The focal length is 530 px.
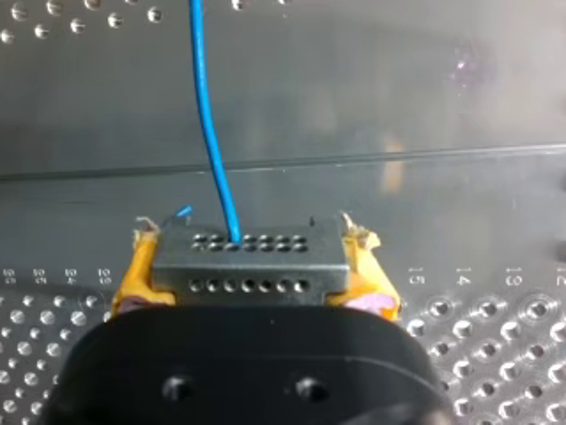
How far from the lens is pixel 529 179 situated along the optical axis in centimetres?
22.6

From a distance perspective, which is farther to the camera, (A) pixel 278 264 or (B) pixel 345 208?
(B) pixel 345 208

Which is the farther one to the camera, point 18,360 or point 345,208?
point 18,360

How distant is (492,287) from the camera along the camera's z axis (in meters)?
0.240

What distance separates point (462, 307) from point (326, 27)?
5.39 inches

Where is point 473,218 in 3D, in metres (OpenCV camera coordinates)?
(0.081, 0.003, 0.234)

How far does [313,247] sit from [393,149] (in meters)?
0.125

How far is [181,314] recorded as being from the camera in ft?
0.281

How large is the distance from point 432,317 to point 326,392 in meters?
0.188

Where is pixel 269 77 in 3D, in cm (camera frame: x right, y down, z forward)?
(-0.6, -6.0, 23.5)

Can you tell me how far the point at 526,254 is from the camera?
0.767 feet

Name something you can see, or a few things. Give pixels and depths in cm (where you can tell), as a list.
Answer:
- blue cable (207, 133)
- grey connector (246, 257): 11.6 cm

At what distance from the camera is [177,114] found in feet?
0.813

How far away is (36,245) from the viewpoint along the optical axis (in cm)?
28.3

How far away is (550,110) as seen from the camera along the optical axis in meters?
0.218

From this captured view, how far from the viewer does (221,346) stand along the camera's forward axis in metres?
0.080

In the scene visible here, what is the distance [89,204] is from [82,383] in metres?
0.211

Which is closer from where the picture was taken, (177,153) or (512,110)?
(512,110)
